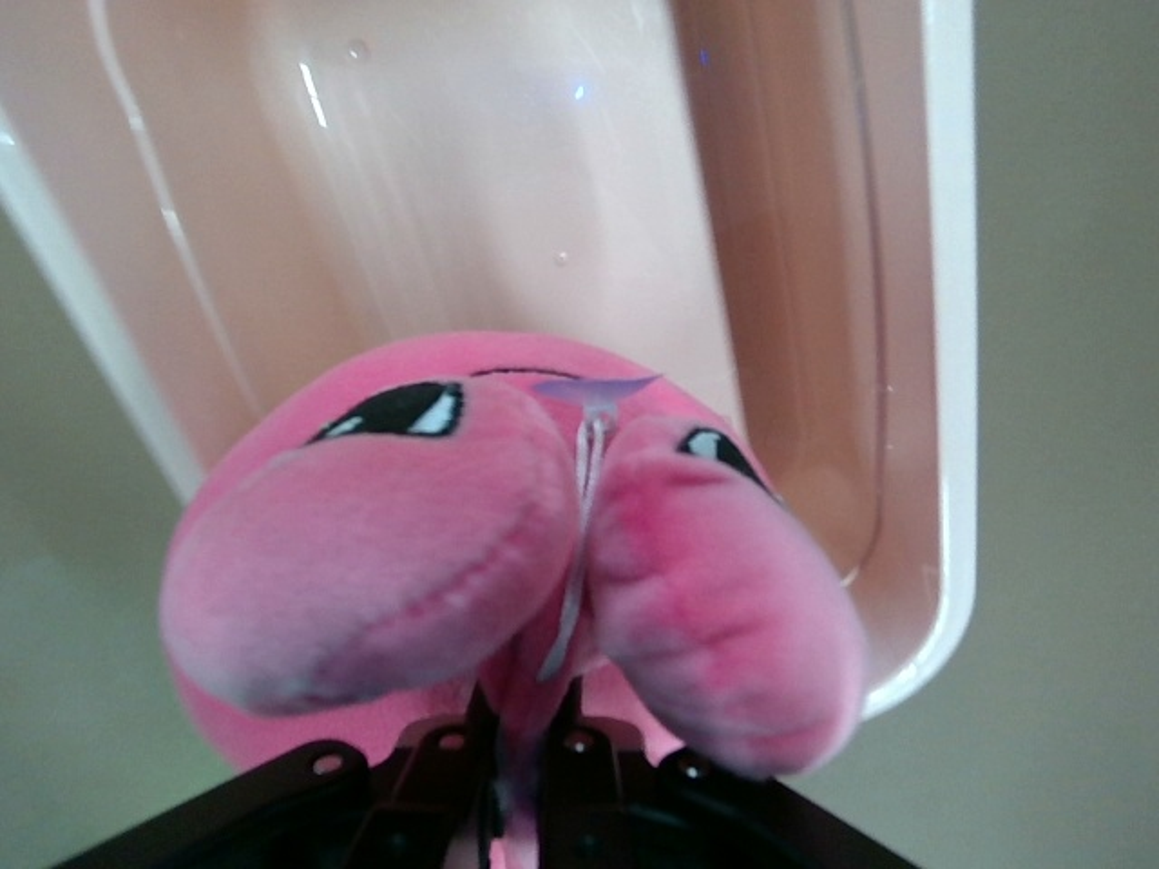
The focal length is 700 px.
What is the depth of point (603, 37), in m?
0.282
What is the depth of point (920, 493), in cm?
24.1
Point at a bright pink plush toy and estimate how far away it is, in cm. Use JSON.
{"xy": [513, 515], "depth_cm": 10.9}
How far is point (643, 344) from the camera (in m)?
0.337
